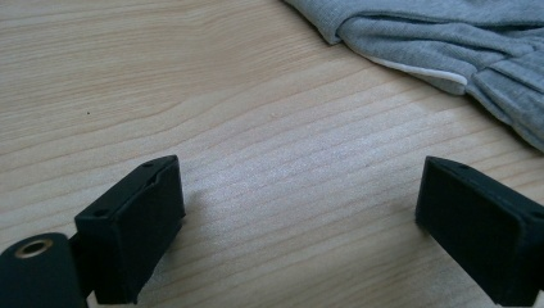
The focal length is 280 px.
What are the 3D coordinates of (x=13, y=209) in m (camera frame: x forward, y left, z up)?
(0.102, 0.095, -0.020)

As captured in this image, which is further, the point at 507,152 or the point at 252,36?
the point at 252,36

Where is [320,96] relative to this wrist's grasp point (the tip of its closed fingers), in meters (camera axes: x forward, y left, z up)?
(0.012, -0.012, 0.033)

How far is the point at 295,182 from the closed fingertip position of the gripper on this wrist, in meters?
0.008

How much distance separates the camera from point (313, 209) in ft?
0.33

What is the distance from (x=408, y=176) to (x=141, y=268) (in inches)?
3.76

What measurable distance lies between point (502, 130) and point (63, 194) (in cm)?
17.9

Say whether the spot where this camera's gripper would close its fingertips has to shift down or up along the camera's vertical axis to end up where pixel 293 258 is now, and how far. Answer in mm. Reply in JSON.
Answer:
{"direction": "down", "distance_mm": 28}

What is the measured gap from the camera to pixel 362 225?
0.10 metres

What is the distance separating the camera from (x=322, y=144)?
0.374 ft

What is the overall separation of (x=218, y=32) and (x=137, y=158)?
0.257 ft

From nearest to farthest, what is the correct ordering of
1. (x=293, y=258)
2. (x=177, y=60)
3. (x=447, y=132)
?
(x=293, y=258) → (x=447, y=132) → (x=177, y=60)

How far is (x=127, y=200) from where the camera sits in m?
0.06

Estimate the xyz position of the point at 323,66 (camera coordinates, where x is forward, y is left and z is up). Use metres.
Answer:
(0.134, -0.025, 0.043)

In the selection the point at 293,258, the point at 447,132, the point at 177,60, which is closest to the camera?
the point at 293,258

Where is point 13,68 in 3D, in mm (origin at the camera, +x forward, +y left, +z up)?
(135, 126, 42)

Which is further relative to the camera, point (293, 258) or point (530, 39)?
point (530, 39)

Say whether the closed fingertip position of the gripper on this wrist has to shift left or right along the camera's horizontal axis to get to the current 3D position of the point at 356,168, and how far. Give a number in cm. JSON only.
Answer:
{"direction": "right", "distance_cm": 2.3}

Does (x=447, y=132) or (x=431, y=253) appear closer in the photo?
(x=431, y=253)

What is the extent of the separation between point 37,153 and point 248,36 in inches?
4.24

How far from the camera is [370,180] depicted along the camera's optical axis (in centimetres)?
10.7

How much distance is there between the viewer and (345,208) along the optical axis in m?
0.10

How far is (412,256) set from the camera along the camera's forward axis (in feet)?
0.31

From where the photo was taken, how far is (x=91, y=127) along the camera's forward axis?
11.9 centimetres

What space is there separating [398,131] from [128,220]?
0.341 feet

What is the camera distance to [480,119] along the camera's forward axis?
0.391 ft

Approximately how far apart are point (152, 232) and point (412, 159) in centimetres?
9.7
